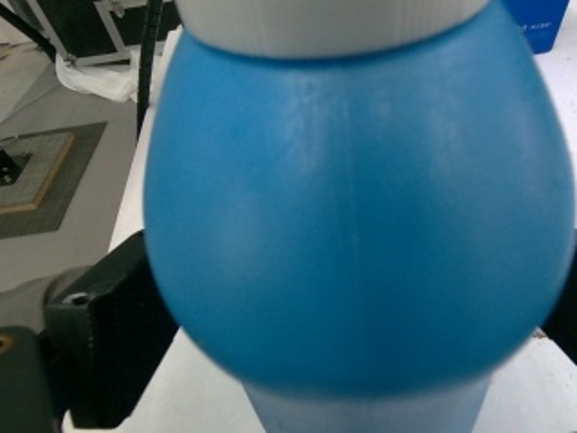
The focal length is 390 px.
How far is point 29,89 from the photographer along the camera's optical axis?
197.1cm

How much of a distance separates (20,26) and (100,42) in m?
0.32

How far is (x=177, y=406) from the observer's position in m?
0.19

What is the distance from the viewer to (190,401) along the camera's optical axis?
19.1cm

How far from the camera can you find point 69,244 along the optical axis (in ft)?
3.99

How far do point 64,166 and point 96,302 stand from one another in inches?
64.32

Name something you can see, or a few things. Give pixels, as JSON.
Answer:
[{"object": "bottle", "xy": [361, 224]}]

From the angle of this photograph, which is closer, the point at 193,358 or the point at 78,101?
the point at 193,358

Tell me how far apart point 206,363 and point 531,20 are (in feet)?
1.23

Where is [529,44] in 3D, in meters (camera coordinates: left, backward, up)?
(-0.220, -0.340, 0.158)

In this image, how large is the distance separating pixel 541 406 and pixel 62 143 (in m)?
1.73

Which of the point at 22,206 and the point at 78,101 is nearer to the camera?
the point at 22,206

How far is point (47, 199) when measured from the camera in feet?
4.50

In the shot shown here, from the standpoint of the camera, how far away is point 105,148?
152.6 centimetres

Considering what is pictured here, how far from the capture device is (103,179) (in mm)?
1398

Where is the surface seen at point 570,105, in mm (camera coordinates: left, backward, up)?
(-224, -293, 88)

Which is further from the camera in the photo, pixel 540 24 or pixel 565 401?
pixel 540 24

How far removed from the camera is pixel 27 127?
5.645ft
